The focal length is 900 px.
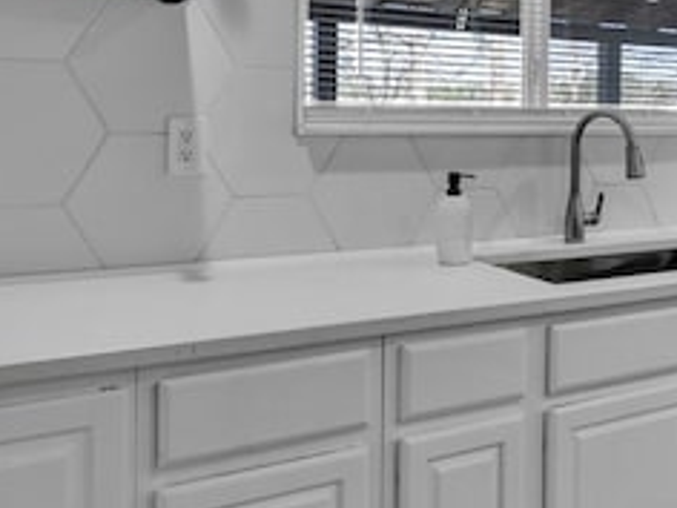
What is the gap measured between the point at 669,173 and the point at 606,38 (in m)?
0.46

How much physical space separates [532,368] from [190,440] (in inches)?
25.2

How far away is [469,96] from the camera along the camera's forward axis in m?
2.32

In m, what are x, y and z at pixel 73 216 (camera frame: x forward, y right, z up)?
(2.02, -0.52, 0.09)

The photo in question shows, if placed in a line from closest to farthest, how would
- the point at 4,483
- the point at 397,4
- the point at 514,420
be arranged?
the point at 4,483, the point at 514,420, the point at 397,4

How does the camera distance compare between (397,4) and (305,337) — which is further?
(397,4)

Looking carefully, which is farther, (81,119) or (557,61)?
(557,61)

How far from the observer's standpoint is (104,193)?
203 cm

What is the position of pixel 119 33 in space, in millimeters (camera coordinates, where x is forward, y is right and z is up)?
(1997, -450, 474)

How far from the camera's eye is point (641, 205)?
2.55 m

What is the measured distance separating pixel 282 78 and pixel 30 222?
593 mm

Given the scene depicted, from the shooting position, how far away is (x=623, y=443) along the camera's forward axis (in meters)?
1.87

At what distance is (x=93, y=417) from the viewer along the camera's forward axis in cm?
150

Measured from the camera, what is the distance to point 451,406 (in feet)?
5.60

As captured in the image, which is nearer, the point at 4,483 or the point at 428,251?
the point at 4,483

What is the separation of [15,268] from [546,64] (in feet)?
4.48

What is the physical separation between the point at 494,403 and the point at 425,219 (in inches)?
26.6

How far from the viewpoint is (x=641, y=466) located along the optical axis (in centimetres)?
190

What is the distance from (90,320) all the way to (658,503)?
120 cm

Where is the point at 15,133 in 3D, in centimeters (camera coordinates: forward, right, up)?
(196, -62, 25)

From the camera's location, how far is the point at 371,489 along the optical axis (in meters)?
1.67

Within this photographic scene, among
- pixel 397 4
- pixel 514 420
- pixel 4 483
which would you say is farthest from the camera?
pixel 397 4

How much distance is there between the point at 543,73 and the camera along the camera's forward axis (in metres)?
2.40
